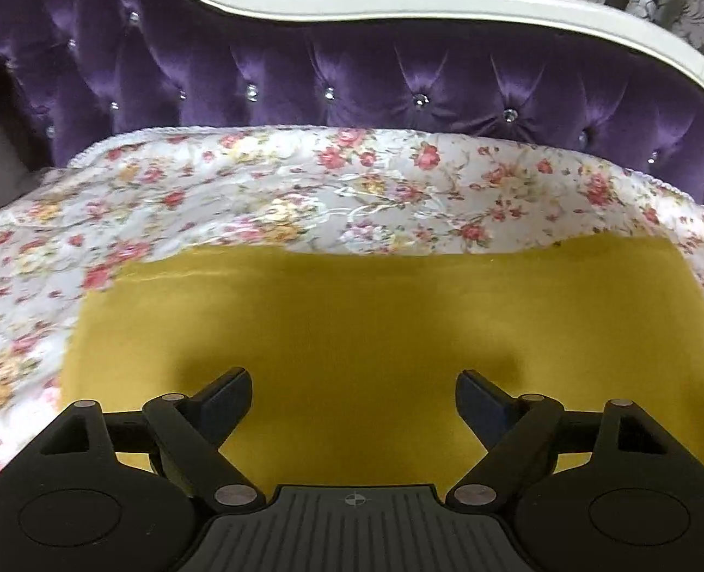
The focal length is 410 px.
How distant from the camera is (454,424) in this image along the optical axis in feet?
0.55

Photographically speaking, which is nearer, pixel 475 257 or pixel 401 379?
pixel 401 379

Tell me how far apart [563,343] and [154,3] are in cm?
52.7

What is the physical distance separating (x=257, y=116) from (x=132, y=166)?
0.15m

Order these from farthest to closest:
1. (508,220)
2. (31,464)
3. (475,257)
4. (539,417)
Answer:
1. (508,220)
2. (475,257)
3. (539,417)
4. (31,464)

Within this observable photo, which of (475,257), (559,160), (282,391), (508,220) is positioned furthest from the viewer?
(559,160)

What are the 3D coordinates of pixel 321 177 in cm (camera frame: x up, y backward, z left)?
(8.9, -32.6, 2.5)

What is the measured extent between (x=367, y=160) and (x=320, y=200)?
0.07 m

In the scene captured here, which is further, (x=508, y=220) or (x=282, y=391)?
(x=508, y=220)

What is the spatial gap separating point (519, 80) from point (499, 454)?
1.256ft

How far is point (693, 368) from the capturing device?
0.18 m

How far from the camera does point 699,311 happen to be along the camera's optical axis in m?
0.20

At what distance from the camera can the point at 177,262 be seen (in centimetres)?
23.0

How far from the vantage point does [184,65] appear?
1.276ft

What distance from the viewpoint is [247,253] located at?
238mm

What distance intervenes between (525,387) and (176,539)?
0.18 m

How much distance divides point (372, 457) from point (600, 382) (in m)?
0.13

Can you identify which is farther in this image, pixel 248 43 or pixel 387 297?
pixel 248 43

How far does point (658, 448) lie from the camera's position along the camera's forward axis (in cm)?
6.2

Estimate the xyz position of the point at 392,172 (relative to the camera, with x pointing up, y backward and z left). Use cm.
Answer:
(9.8, -33.9, -3.5)

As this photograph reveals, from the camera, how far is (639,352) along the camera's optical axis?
19.0 cm

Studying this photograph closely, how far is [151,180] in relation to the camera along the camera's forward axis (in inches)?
13.36

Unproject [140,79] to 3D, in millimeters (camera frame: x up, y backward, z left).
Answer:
(247, -392, 254)
